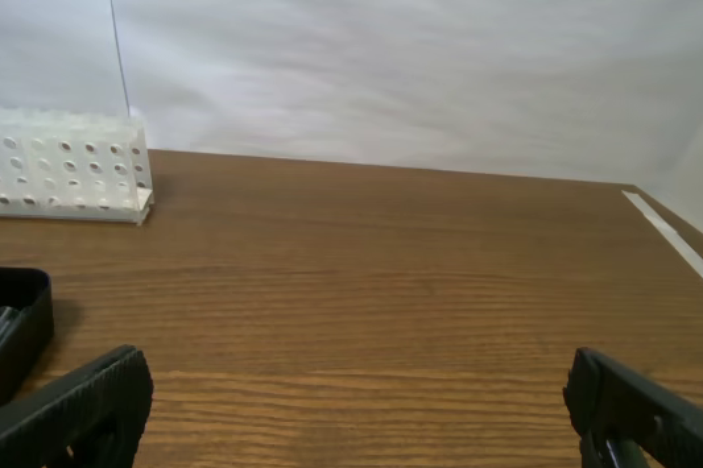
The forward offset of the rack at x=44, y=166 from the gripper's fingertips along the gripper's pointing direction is 28.3 centimeters.
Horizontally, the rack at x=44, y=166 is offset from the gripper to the left.
